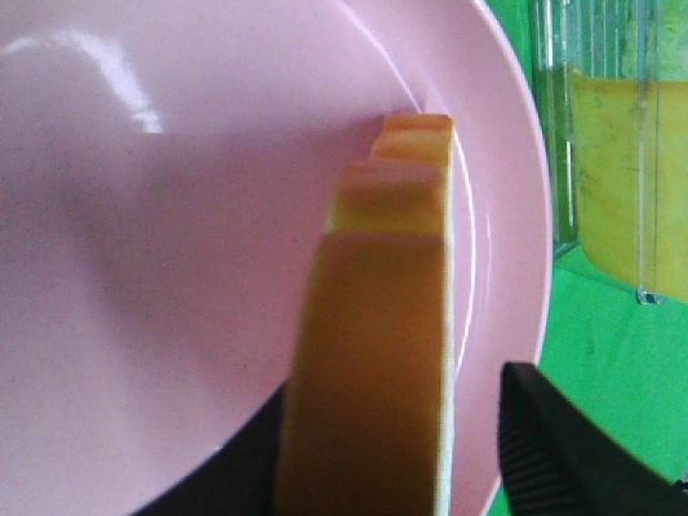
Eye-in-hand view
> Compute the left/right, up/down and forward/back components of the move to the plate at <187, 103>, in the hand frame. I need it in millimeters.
left 48, then up 51, then forward 42
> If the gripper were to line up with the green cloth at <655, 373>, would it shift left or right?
right
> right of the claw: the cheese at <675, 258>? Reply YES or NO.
YES
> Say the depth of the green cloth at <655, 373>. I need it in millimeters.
389
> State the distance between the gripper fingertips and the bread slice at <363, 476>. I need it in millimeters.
52
